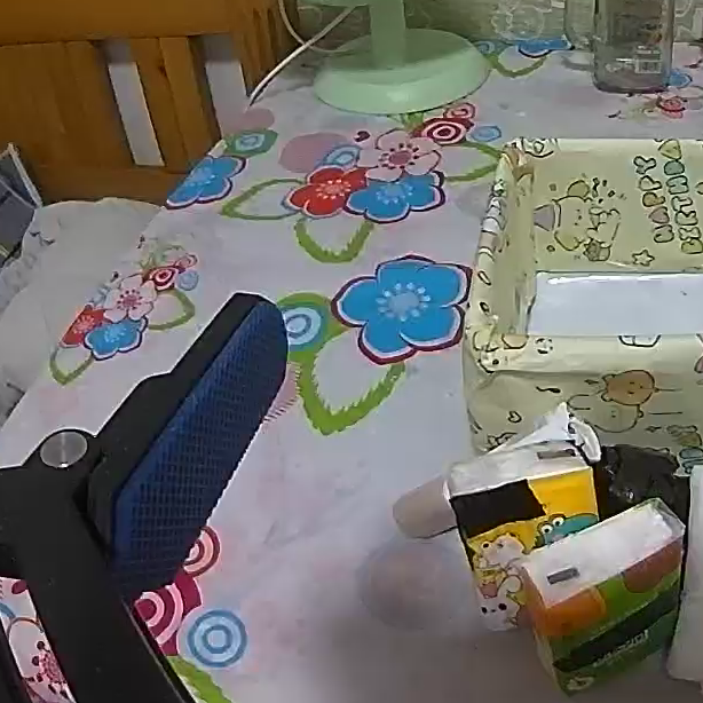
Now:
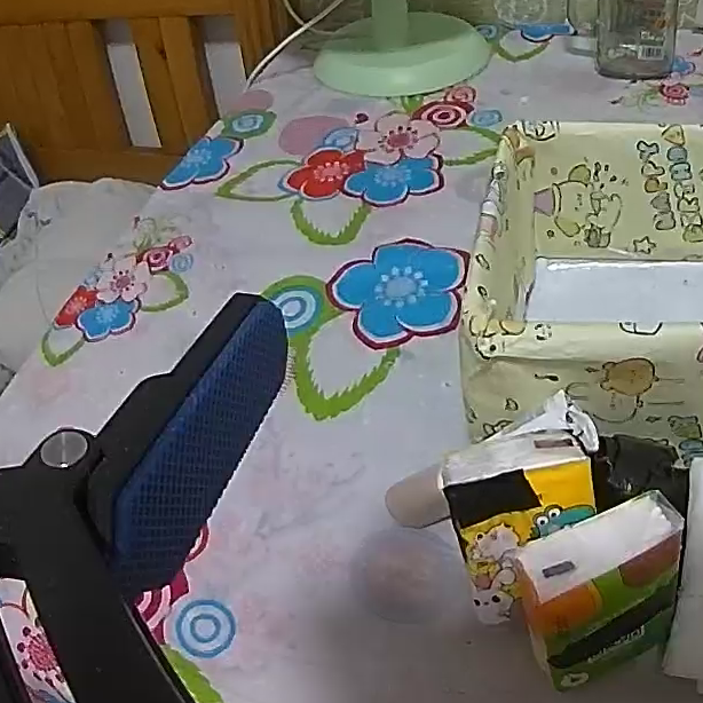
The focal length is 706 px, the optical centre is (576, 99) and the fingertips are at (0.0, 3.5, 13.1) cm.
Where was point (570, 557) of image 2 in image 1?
[574, 564]
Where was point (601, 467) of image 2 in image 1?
[603, 476]
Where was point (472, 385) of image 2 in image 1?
[475, 398]
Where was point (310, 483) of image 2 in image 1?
[317, 493]
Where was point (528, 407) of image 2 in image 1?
[531, 418]
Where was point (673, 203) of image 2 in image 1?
[671, 216]
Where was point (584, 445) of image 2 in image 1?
[586, 455]
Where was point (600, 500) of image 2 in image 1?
[603, 509]
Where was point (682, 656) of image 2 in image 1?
[686, 659]
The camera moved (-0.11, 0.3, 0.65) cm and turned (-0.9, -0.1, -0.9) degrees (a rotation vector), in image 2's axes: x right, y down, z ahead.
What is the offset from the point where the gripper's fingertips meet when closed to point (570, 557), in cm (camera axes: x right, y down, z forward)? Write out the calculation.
Match in image 1: (574, 564)
Lens distortion: too large to triangulate
Depth ≈ 18.5 cm
Right of the camera ≈ -0.2 cm
Down from the camera ≈ 14.2 cm
Offset = (right, down, depth) - fingertips = (-0.2, 14.2, 18.5) - (0.0, 3.5, 13.1) = (-0.2, 10.7, 5.4) cm
If I closed now, would that point be between the fingertips? no
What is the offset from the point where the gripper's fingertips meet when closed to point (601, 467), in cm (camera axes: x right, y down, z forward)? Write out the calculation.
Match in image 1: (603, 476)
Lens distortion: too large to triangulate
Depth ≈ 23.4 cm
Right of the camera ≈ 0.9 cm
Down from the camera ≈ 13.5 cm
Offset = (right, down, depth) - fingertips = (0.9, 13.5, 23.4) - (0.0, 3.5, 13.1) = (0.9, 10.0, 10.3) cm
If I closed now, would that point be between the fingertips? no
